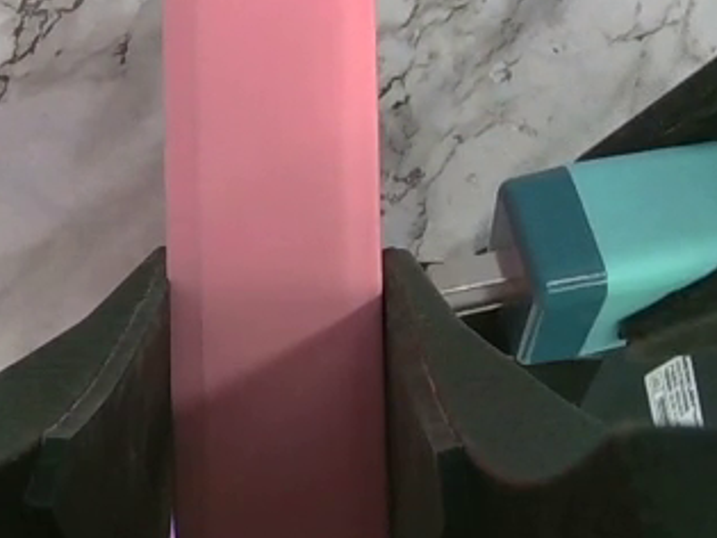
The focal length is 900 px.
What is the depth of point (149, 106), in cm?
23.1
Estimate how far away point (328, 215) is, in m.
0.121
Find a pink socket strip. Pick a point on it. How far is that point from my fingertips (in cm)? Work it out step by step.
Where the fingertips would meet: at (283, 270), depth ≈ 14.9 cm
Pink socket strip: at (272, 101), depth ≈ 12.2 cm
Forward = object depth − fingertip depth = 12.2 − 14.9 = -2.7 cm
Right of the fingertips ≈ 0.0 cm
Down from the fingertips ≈ -2.6 cm
Total distance = √(forward² + right² + down²) = √((-2.7)² + 0.0² + (-2.6)²) = 3.7 cm
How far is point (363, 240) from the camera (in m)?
0.122
